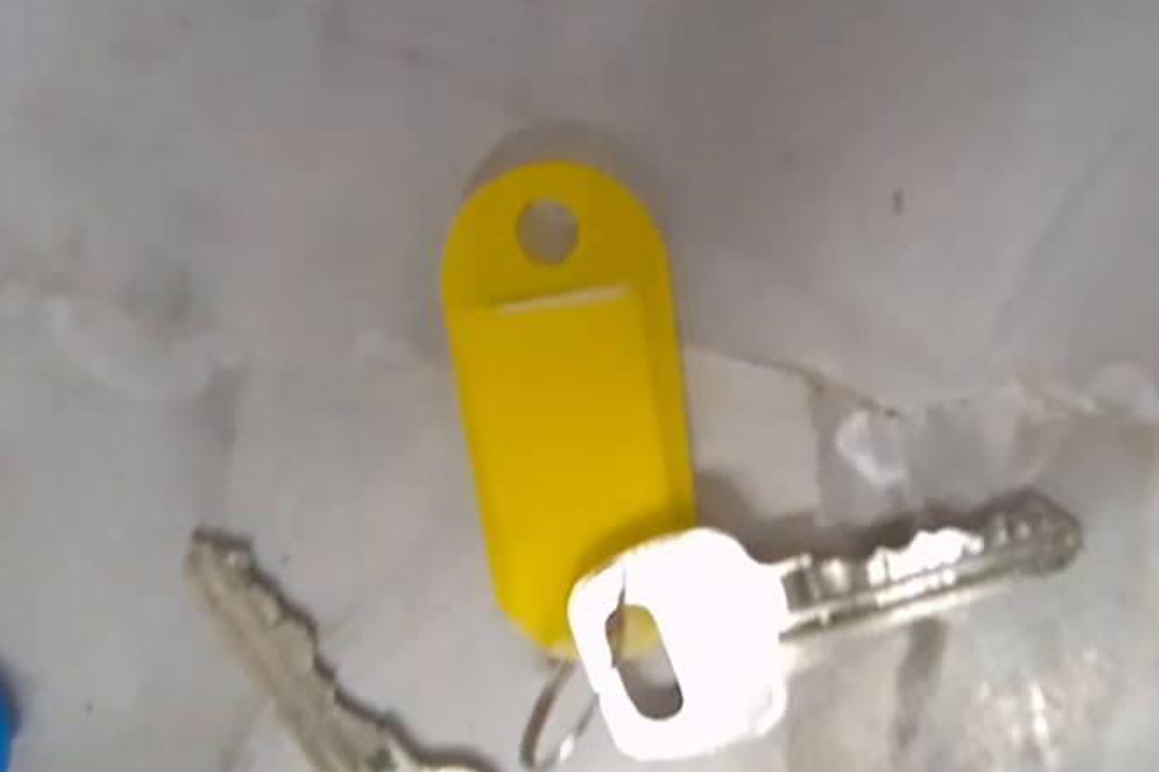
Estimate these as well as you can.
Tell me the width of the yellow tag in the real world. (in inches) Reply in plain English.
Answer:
For the yellow tag, the width is 0.9 inches.
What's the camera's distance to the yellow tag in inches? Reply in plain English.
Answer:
Seen from the camera, the yellow tag lies at a depth of 4.6 inches.
